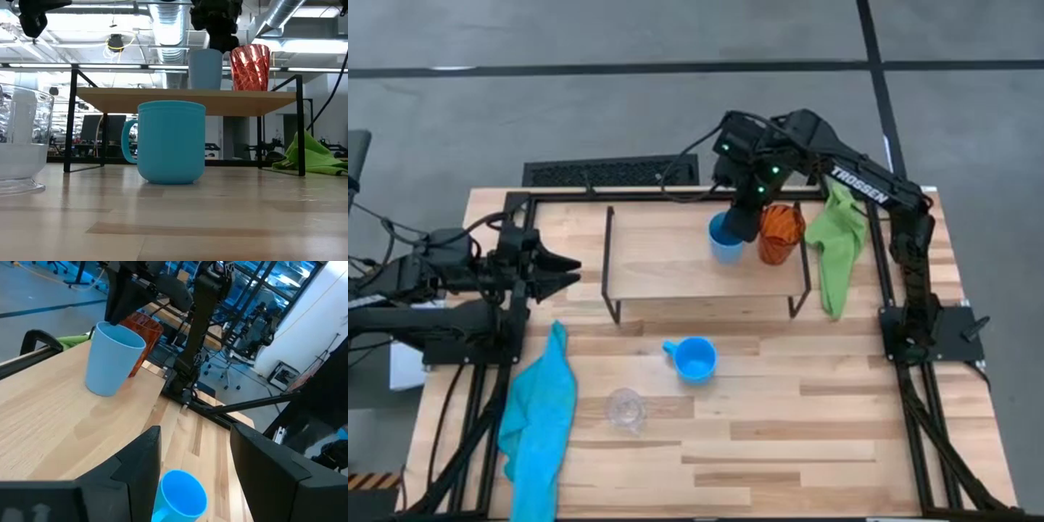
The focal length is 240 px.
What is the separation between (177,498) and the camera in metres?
0.43

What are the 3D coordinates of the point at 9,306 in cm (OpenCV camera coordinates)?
(-196.4, -101.4, 277.3)

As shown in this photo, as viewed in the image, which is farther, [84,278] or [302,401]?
[84,278]

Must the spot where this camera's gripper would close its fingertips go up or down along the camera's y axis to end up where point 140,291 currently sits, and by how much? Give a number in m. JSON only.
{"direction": "up", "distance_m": 0.170}

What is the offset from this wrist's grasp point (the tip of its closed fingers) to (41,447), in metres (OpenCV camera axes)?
(-0.156, 0.041, 0.147)

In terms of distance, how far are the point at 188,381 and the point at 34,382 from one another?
1.703ft

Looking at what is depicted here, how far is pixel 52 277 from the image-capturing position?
174.96 inches

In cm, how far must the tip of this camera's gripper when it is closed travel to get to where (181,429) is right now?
60.0

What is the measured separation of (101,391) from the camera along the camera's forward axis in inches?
14.98

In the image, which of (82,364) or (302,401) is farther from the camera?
(302,401)

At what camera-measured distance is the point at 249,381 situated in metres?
5.32

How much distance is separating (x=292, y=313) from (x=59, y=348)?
19.046 feet

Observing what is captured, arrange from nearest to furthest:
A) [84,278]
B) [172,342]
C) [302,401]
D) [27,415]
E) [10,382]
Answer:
[27,415], [10,382], [302,401], [172,342], [84,278]

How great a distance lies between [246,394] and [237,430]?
179.21 inches

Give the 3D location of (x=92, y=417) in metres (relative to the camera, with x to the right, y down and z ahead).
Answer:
(-0.116, 0.037, 0.335)

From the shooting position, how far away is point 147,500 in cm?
7.7

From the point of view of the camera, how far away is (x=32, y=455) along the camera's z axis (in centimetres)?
24.4

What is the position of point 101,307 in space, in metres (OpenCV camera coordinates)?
(-1.354, -1.570, 4.404)

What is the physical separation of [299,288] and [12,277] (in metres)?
5.43

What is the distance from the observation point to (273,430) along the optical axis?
2.714ft

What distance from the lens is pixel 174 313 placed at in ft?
7.14

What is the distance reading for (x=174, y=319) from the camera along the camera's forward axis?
2127mm

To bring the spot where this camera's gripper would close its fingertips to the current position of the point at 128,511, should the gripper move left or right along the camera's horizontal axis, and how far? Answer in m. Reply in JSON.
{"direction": "left", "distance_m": 0.021}

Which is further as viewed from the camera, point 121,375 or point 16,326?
point 16,326

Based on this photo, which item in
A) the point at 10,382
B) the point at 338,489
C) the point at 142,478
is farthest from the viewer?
the point at 10,382

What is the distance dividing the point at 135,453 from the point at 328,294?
636.1cm

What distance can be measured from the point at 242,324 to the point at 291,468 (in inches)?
109.15
